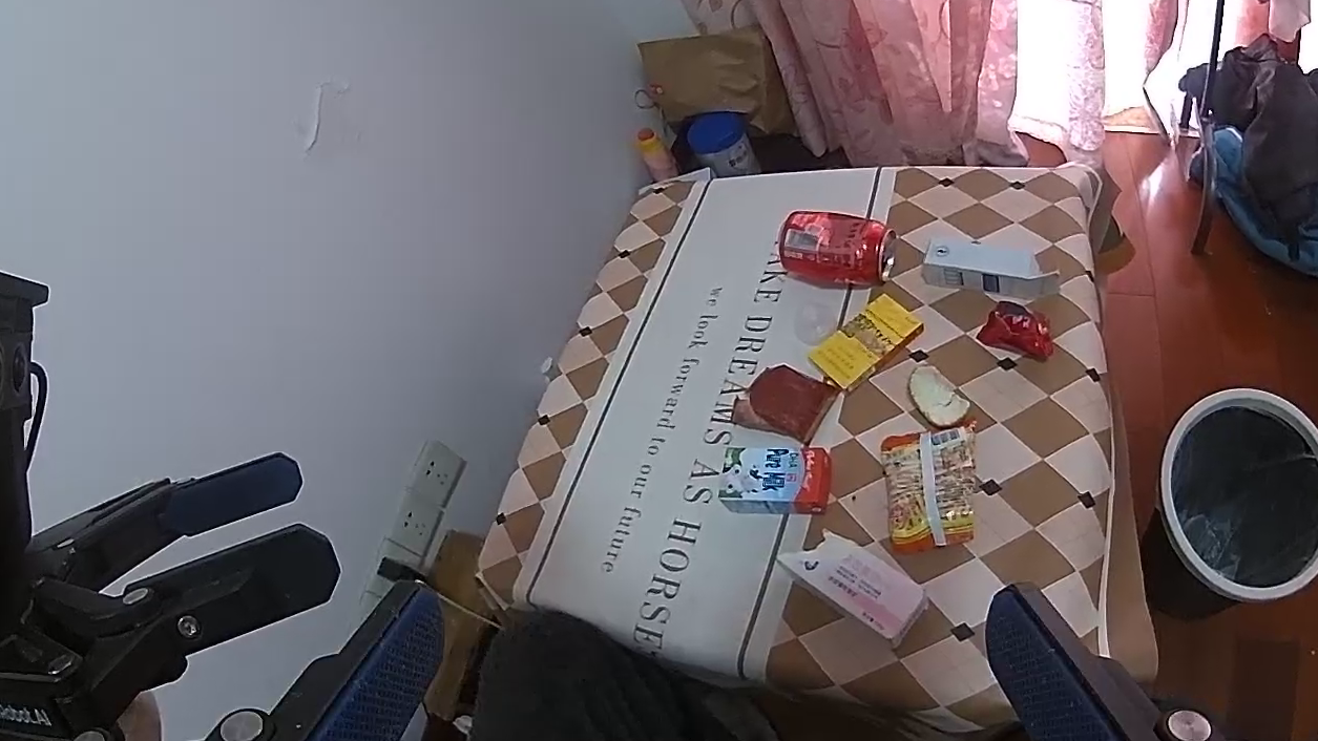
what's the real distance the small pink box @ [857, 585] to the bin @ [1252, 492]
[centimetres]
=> 62.3 centimeters.
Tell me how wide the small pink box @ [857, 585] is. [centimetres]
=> 4.7 centimeters.
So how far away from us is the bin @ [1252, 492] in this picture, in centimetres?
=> 62.3 centimeters.
